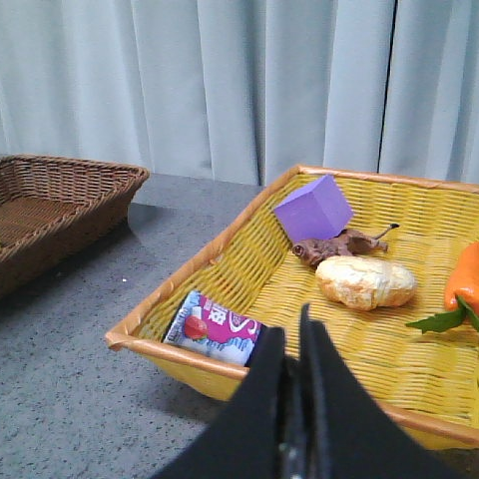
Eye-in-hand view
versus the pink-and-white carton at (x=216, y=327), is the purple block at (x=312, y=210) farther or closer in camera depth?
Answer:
farther
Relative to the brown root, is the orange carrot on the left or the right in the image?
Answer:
right
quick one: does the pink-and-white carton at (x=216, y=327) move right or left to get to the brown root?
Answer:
right
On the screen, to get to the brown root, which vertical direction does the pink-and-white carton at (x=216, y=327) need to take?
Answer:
up
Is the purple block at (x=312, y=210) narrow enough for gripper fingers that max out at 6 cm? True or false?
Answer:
false
